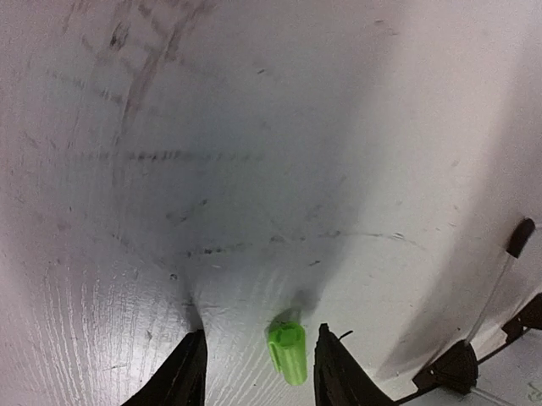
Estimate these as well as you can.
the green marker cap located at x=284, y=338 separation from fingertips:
0.9 centimeters
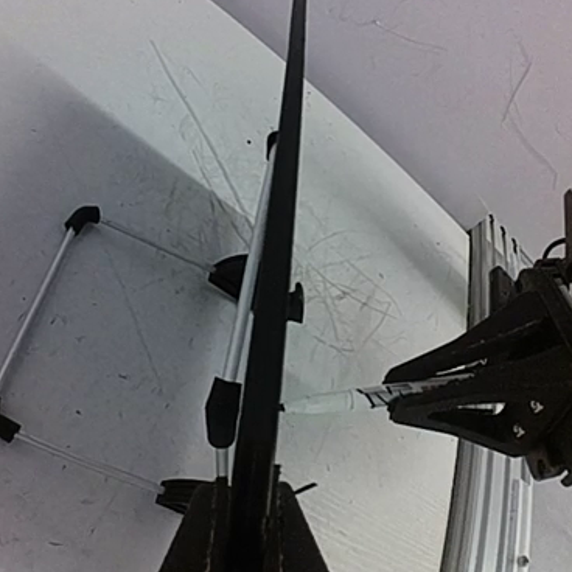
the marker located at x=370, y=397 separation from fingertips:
13.3 centimeters
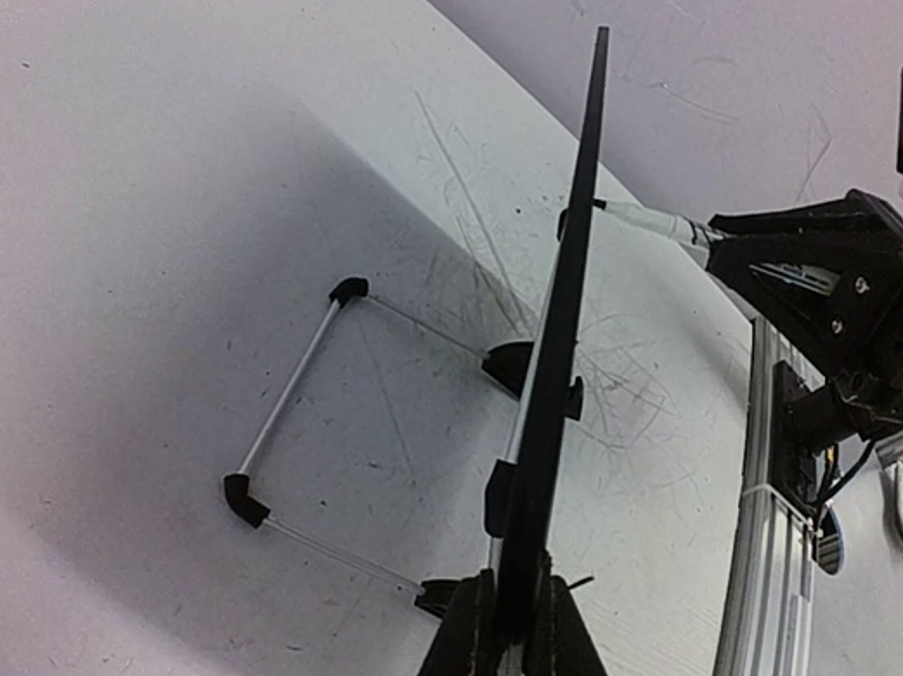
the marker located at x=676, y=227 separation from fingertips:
17.2 centimeters
